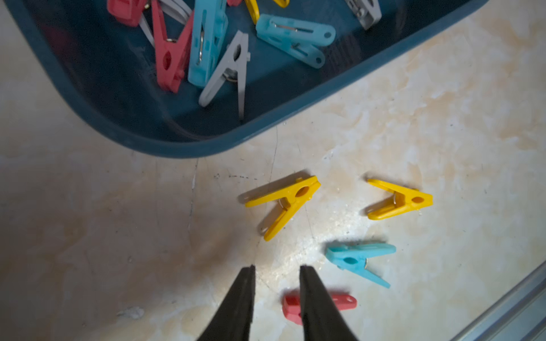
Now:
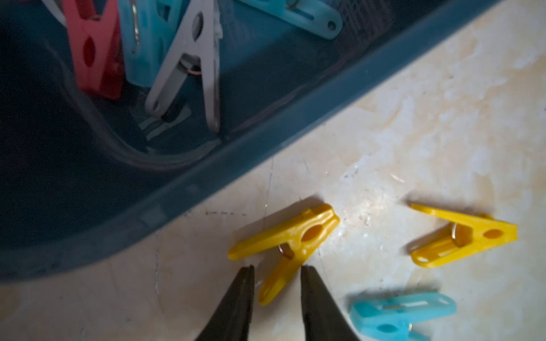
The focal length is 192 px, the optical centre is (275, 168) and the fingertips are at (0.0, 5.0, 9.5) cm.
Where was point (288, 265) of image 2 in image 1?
[284, 215]
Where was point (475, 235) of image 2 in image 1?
[406, 200]
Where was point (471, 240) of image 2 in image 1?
[404, 203]
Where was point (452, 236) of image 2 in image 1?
[393, 202]
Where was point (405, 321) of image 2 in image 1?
[362, 256]
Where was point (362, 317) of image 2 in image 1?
[333, 251]
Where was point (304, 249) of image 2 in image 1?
[296, 203]
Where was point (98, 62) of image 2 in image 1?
[172, 67]
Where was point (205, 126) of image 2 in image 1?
[233, 115]
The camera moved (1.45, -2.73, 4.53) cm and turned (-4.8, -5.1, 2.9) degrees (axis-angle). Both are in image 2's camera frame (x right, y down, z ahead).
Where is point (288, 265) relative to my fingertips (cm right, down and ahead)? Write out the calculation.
Match in image 1: (284, 215)
Lens distortion: small
Corrected for the turn = (284, 215) rotated by (4.8, 5.1, -2.9) degrees = (303, 198)
Parallax in y = 198 − 265 = -67 px
Pixels from centre = 198 − 168 = 30 px
Depth = (focal length × move down − pixels from centre × move ahead) / parallax = (192 × (-2.73) − 30 × 4.53) / (-67) = (-524.16 − 135.9) / (-67) = -660.06 / (-67) = 9.9 cm
Right of the camera ≈ 0.6 cm
Down from the camera ≈ 4.7 cm
From the fingertips = (right, down, depth) − fingertips = (0.6, 4.7, 9.9) − (0.0, 5.0, 9.5) = (0.6, -0.3, 0.4) cm
If I closed now, would that point be between the fingertips? yes
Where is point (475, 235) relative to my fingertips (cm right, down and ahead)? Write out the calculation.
Match in image 1: (406, 200)
Lens distortion: small
Corrected for the turn = (406, 200) rotated by (4.8, 5.1, -2.9) degrees = (432, 178)
Parallax in y = 178 − 235 = -57 px
Pixels from centre = 178 − 168 = 10 px
Depth = (focal length × move down − pixels from centre × move ahead) / parallax = (192 × (-2.73) − 10 × 4.53) / (-57) = (-524.16 − 45.3) / (-57) = -569.46 / (-57) = 10.0 cm
Right of the camera ≈ 10.4 cm
Down from the camera ≈ 3.3 cm
From the fingertips = (right, down, depth) − fingertips = (10.4, 3.3, 10.0) − (0.0, 5.0, 9.5) = (10.4, -1.7, 0.5) cm
If I closed now, would that point be between the fingertips? no
